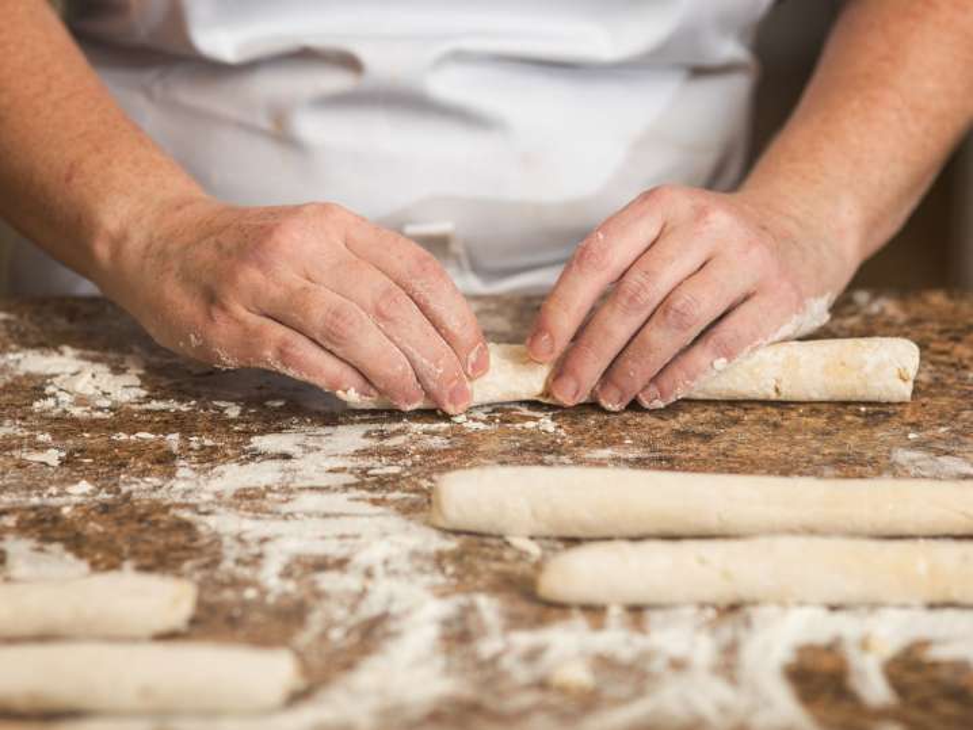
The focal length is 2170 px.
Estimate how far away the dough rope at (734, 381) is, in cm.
97.1
